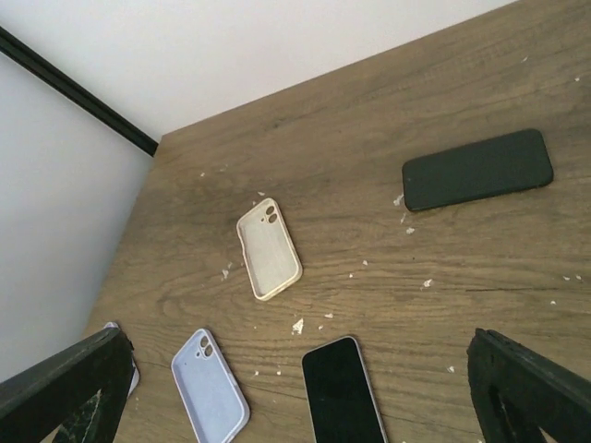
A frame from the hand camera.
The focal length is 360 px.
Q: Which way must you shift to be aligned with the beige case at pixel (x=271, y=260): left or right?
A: left
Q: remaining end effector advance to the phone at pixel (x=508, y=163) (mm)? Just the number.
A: 300
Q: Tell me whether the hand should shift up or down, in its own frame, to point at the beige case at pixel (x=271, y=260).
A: down
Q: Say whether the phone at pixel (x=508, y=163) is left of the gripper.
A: no
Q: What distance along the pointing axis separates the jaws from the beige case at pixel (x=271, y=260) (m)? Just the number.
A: 0.363
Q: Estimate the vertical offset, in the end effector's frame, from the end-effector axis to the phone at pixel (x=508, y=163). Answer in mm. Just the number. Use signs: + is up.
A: -33
